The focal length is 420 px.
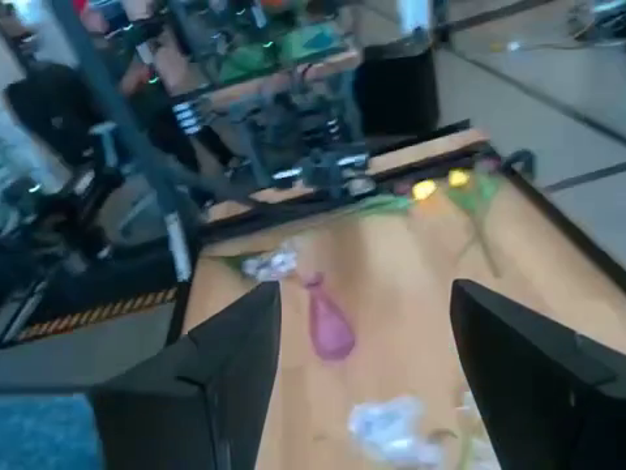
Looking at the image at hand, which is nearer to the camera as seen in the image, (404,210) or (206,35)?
(404,210)

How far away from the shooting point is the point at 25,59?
3.00m

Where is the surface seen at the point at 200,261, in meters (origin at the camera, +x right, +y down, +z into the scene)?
(-0.261, 0.062, 0.991)

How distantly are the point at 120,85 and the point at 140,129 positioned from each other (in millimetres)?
89

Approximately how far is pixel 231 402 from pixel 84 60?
87.0cm

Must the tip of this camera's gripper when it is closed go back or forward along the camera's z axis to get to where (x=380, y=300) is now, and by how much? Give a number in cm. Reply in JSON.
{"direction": "forward", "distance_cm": 62.0}

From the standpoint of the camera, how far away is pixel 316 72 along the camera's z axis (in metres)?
2.12

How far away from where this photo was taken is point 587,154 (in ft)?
7.61

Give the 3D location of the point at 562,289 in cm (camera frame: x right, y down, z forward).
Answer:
(38.2, 8.3, 63.6)

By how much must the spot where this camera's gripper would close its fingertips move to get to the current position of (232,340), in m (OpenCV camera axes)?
(-0.027, 0.000, -0.037)

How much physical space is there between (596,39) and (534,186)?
3.60 metres

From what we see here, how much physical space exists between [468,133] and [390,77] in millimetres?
1878

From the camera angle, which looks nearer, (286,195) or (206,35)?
(286,195)

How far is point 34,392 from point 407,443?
0.57m

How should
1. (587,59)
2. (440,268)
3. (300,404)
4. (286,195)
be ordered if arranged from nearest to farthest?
(300,404) < (440,268) < (286,195) < (587,59)

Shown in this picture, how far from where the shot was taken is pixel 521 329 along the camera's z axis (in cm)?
7.6

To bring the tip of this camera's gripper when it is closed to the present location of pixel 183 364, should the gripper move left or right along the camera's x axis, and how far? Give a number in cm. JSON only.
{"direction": "left", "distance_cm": 3.3}

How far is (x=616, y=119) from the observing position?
250.7cm

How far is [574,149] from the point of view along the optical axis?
7.872 ft

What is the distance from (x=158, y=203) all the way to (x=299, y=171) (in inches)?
13.42

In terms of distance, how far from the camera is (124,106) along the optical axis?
0.82 meters

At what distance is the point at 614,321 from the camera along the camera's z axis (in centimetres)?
56.9

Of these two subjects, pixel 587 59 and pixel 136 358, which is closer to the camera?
pixel 136 358

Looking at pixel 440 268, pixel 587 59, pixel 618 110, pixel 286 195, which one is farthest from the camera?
pixel 587 59

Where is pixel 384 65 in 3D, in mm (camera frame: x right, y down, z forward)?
(466, -1105, 2753)

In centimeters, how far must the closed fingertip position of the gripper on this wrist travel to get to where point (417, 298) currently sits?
62.8

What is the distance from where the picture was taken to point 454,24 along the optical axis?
450.0 cm
